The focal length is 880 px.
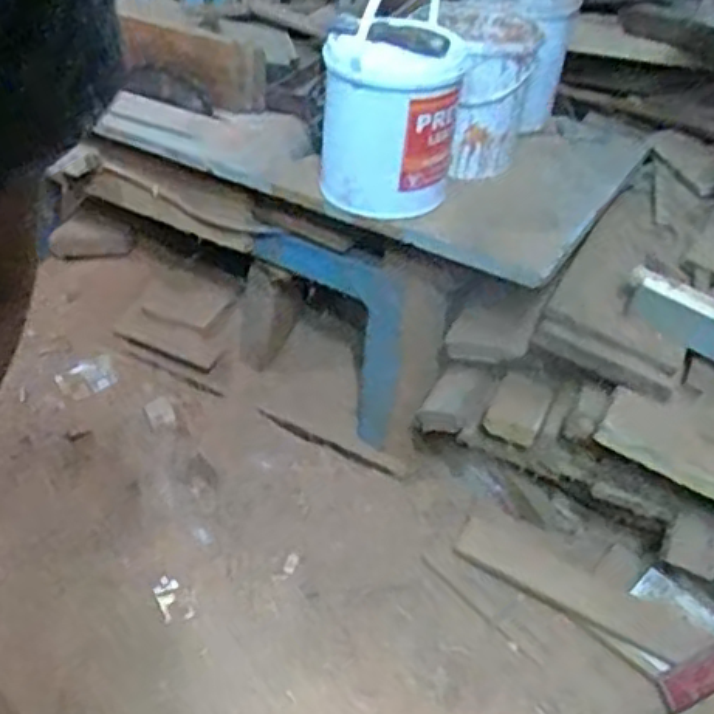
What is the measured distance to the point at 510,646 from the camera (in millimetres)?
1332

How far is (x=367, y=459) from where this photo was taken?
5.012ft

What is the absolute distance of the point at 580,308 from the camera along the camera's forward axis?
1366 mm

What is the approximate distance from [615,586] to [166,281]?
0.970 meters

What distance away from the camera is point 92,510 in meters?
1.449

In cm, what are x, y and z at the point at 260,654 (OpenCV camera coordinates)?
(-14.4, 44.6, 128.9)

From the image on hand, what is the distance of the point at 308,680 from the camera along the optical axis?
126.8cm

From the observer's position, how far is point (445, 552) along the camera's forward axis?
1428 mm

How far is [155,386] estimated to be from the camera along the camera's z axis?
5.318 feet

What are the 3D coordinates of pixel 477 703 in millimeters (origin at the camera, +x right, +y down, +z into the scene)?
(175, 505, 1270)

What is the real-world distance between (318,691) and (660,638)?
507 millimetres

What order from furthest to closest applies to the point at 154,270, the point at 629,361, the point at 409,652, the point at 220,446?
the point at 154,270, the point at 220,446, the point at 409,652, the point at 629,361

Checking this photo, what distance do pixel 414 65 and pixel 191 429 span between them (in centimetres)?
74.6

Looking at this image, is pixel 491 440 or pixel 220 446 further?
pixel 220 446

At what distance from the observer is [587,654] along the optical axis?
1.319 meters

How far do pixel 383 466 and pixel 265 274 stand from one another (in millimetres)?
397

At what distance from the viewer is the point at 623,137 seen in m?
1.623

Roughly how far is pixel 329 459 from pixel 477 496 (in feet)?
0.855

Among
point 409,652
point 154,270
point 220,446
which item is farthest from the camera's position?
point 154,270

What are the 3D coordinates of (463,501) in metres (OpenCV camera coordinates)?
(0.178, 0.242, 1.479)

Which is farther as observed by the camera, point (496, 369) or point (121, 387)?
point (121, 387)

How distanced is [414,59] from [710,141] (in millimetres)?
693
